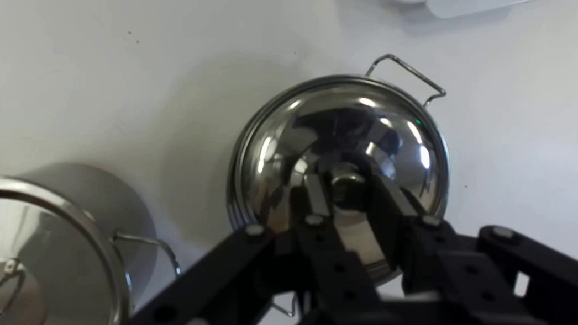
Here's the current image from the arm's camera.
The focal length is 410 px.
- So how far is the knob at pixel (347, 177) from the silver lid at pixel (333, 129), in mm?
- roughly 26 mm
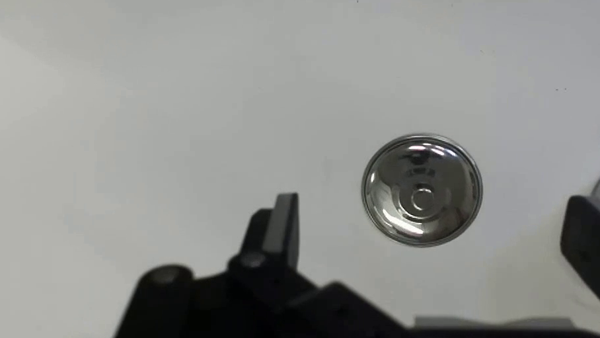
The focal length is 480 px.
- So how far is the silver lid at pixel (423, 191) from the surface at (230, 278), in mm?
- roughly 288 mm
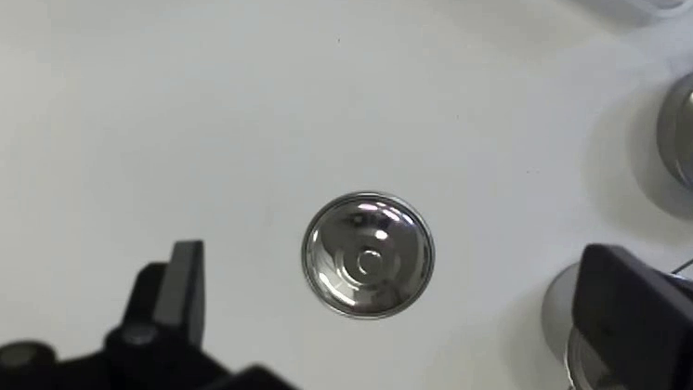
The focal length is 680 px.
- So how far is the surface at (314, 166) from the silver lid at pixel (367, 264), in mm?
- roughly 81 mm
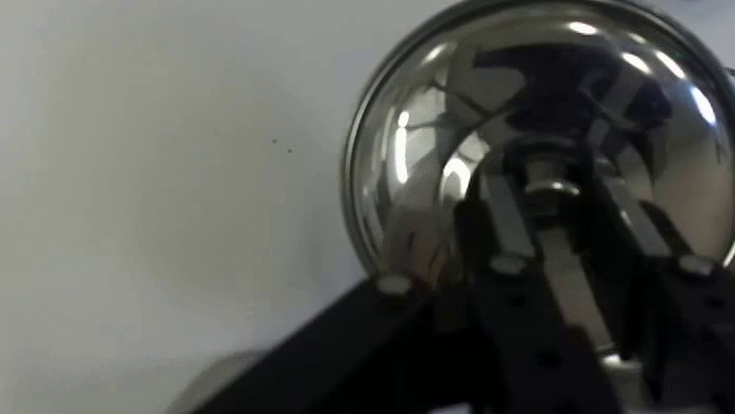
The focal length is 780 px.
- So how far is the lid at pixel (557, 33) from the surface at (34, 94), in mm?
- roughly 179 mm
